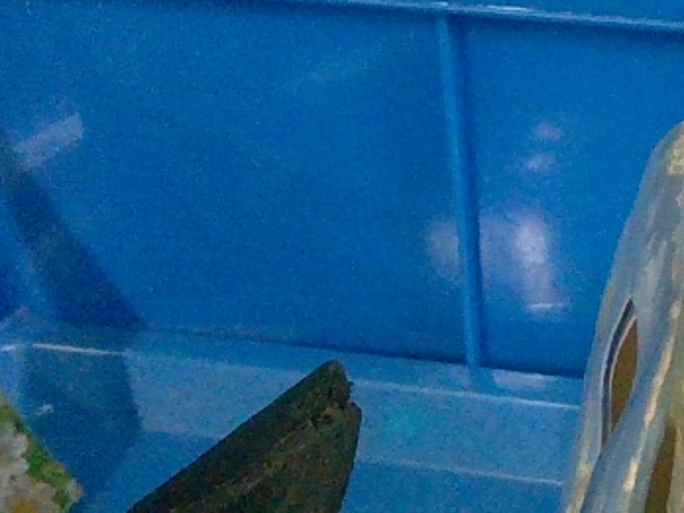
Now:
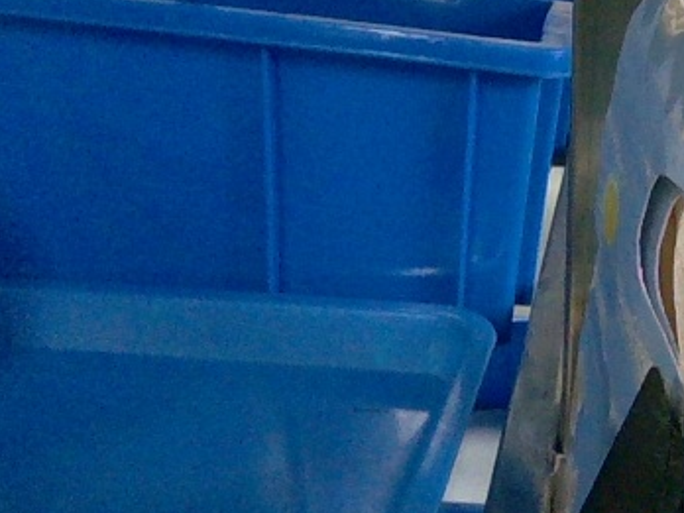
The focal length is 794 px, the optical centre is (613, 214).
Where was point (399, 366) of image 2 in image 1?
hidden
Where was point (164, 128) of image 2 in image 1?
[298, 138]
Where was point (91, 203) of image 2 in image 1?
[212, 237]
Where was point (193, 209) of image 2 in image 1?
[353, 248]
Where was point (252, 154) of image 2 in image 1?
[433, 176]
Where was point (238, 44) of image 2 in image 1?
[400, 6]
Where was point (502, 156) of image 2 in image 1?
out of view
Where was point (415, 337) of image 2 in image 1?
out of view
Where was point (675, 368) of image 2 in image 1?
on the gripper
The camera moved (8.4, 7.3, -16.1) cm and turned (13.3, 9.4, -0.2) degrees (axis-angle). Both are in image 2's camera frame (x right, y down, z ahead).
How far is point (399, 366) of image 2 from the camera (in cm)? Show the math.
Match in image 1: hidden, so can't triangulate
Depth ≈ 40.0 cm
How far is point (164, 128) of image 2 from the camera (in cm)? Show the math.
Match in image 1: (298, 138)
Lens distortion: small
Corrected for the turn = (298, 138) rotated by (-13.3, -9.4, 0.2) degrees = (133, 324)
Shift in y = 324 - 128 = 196 px
Pixels from centre = 324 - 214 = 110 px
Depth = (focal length · move down - pixels from centre · move ahead) / shift = (794 · 7.3 - 110 · (-16.1)) / 196 = (5796.2 - (-1771)) / 196 = 7567.2 / 196 = 38.6 cm
